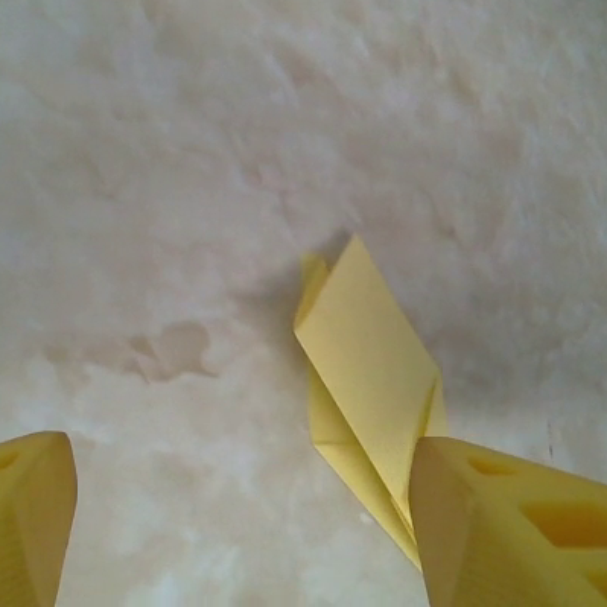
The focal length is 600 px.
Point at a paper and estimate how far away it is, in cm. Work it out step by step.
Location: (367, 361)
Opposite edges: (348, 240), (399, 546)
Span in the image = √((399 − 348)² + (546 − 240)²) = 310 px
Actual span ≈ 15.8 cm
Depth = focal length × actual span / span in the image = 600 × 15.8 / 310 = 30.6 cm
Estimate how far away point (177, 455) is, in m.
0.256
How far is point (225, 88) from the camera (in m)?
0.334
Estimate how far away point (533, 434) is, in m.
0.378
